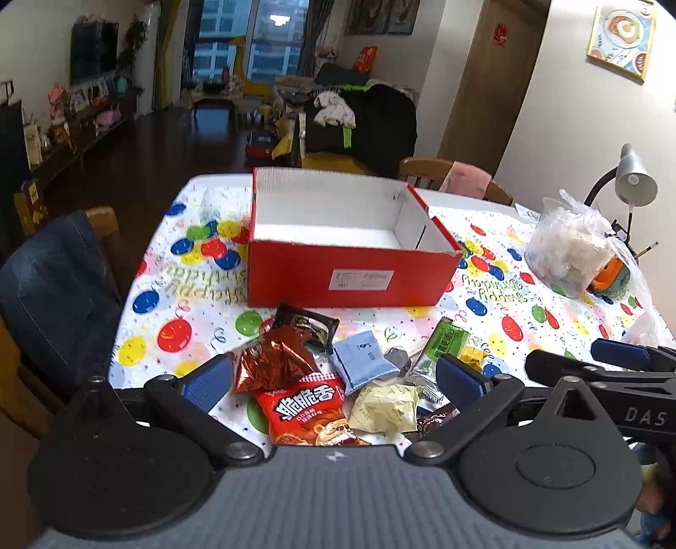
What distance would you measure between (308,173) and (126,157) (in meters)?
2.844

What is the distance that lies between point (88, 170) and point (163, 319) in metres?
2.850

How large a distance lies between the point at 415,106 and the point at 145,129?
309.8 centimetres

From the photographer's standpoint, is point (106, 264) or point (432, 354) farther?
point (106, 264)

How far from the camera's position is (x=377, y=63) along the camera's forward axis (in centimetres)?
261.8

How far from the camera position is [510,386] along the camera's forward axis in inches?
3.33

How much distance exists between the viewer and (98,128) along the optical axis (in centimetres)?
239.8

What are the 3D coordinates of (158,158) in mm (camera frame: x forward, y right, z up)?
(2394, -1598, 1116)

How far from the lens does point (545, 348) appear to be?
44.3 cm

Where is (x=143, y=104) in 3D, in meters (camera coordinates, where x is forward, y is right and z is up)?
(3.387, -2.723, 2.530)

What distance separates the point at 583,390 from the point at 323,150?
7.107ft

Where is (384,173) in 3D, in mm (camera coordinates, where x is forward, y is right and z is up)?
(2197, 366, 789)

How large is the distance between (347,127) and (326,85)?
82.46 inches

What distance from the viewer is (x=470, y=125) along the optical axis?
224.6 cm

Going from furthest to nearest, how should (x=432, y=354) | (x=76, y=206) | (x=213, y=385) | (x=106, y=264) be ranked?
(x=76, y=206), (x=106, y=264), (x=432, y=354), (x=213, y=385)

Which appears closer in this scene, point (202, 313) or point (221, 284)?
point (202, 313)

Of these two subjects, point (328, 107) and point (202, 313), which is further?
point (328, 107)

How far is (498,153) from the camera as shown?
251.4 cm

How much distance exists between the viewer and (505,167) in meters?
1.318

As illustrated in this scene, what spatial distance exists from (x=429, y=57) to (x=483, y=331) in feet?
7.307

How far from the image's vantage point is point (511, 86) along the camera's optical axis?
6.724 ft

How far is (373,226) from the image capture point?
23.81 inches

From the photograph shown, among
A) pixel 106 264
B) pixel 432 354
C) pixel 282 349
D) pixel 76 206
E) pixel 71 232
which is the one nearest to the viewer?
pixel 282 349
